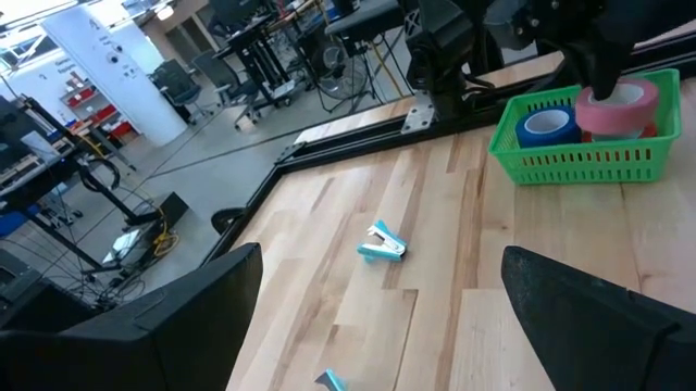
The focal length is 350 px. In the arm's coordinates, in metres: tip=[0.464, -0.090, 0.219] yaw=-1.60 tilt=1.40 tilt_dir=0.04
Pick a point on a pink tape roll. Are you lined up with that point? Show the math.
Pink tape roll: at (620, 114)
Spot straight below the gripper: below the picture
Error right in the picture ≈ 0.204 m
Error up in the picture ≈ 0.223 m
Picture right, in the arm's axes = (cos(yaw), sin(yaw)) = (cos(-1.60), sin(-1.60)) = (-0.029, -1.000)
Picture up, in the arm's axes = (-sin(yaw), cos(yaw)) = (1.000, -0.029)
Move = error right * picture right + error up * picture up = 0.204 * (-0.029, -1.000) + 0.223 * (1.000, -0.029) = (0.217, -0.210) m
Target = tip + move = (0.464, -0.090) + (0.217, -0.210) = (0.681, -0.300) m
Length of the move = sqrt(0.217^2 + (-0.210)^2) = 0.302 m
Lined up (within 0.02 m)? 0.302 >= 0.02, so no
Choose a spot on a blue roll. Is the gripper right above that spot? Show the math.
Blue roll: at (547, 128)
Spot straight below the gripper: below the picture
Error right in the picture ≈ 0.171 m
Error up in the picture ≈ 0.297 m
Picture right, in the arm's axes = (cos(yaw), sin(yaw)) = (cos(-1.60), sin(-1.60)) = (-0.029, -1.000)
Picture up, in the arm's axes = (-sin(yaw), cos(yaw)) = (1.000, -0.029)
Move = error right * picture right + error up * picture up = 0.171 * (-0.029, -1.000) + 0.297 * (1.000, -0.029) = (0.292, -0.180) m
Target = tip + move = (0.464, -0.090) + (0.292, -0.180) = (0.756, -0.270) m
Length of the move = sqrt(0.292^2 + (-0.180)^2) = 0.343 m
Lined up (within 0.02 m)? 0.343 >= 0.02, so no
